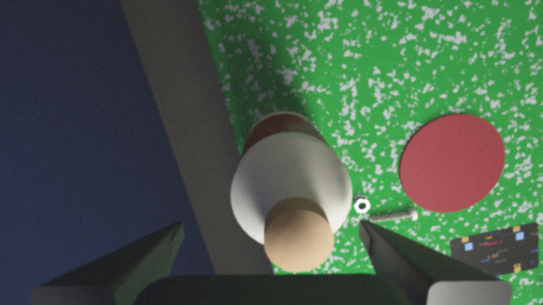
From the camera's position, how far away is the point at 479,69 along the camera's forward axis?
0.836 ft

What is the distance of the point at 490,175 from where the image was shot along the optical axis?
0.28 metres

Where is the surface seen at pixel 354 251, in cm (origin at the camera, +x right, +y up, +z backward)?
(8.3, -10.0, -30.2)

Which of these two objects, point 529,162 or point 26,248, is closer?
point 529,162

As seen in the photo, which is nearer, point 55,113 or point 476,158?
point 476,158

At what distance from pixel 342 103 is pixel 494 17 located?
138 millimetres

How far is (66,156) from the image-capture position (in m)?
0.51

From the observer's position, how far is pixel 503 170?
280 mm

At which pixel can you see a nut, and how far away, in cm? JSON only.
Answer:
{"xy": [363, 207], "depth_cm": 28.7}

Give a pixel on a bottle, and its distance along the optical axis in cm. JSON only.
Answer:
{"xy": [290, 186], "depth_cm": 14.3}

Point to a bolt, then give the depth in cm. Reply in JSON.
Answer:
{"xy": [396, 215], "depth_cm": 28.4}

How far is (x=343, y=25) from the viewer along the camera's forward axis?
245 mm

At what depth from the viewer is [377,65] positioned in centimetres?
25.4

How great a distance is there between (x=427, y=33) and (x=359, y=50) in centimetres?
5.6

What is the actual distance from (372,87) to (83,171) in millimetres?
518

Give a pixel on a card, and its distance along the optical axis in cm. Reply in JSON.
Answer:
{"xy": [500, 249], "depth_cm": 30.2}

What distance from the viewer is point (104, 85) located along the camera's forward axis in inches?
26.49

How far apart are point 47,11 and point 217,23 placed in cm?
49.7

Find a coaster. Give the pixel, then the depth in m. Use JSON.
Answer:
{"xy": [451, 163], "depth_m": 0.273}

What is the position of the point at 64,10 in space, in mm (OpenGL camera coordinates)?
(-410, 281, -593)

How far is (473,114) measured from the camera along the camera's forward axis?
265 millimetres
